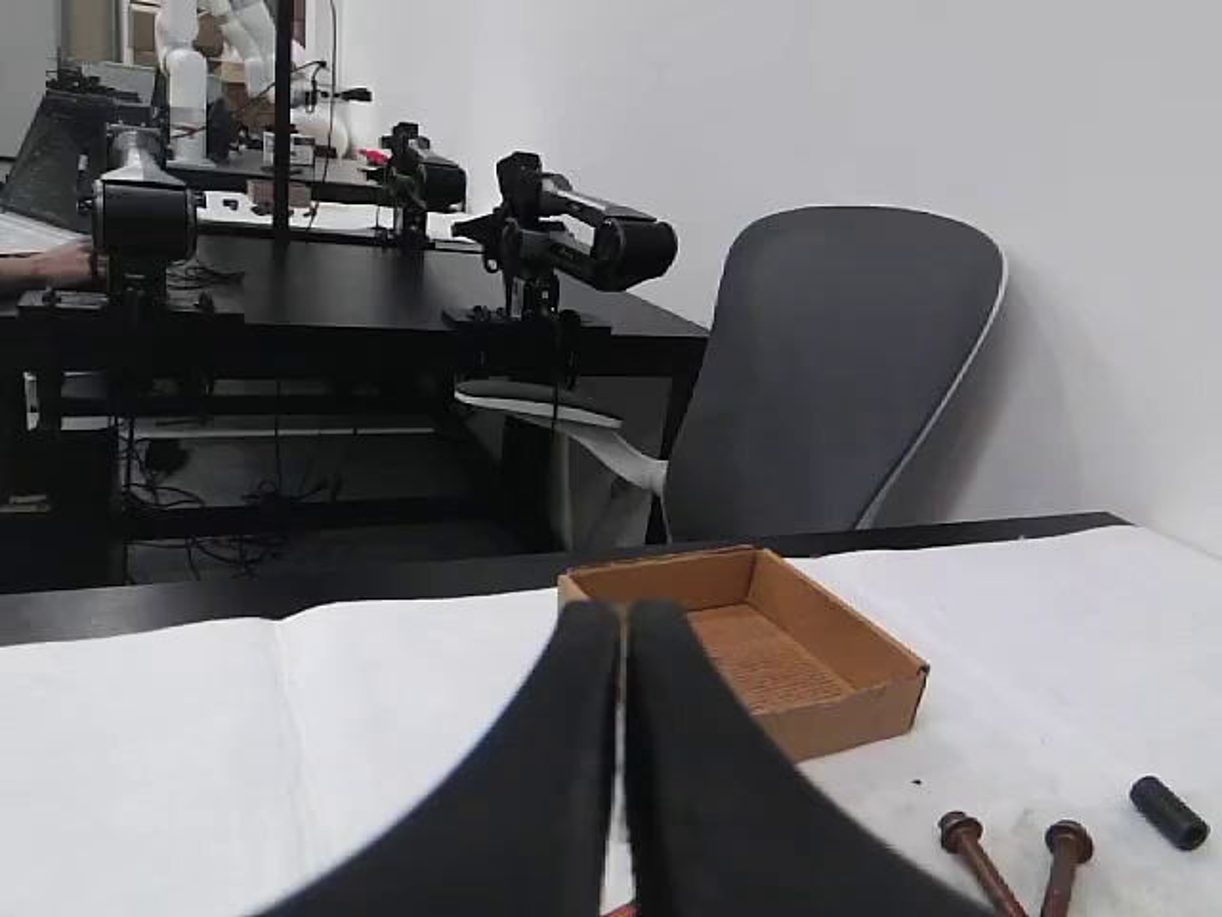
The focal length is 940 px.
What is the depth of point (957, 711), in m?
0.542
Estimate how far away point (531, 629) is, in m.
0.568
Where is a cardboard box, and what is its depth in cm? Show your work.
Location: (821, 677)
Endpoints: (641, 560), (899, 734)
Span in pixels = sqrt((899 - 641)^2 + (734 - 560)^2) = 311 px
Physical span ≈ 17.8 cm
Depth = focal length * physical span / span in pixels = 940 * 17.8 / 311 = 53.8 cm
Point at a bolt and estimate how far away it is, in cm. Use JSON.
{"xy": [961, 830], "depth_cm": 42.8}
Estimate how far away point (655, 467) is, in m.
1.410
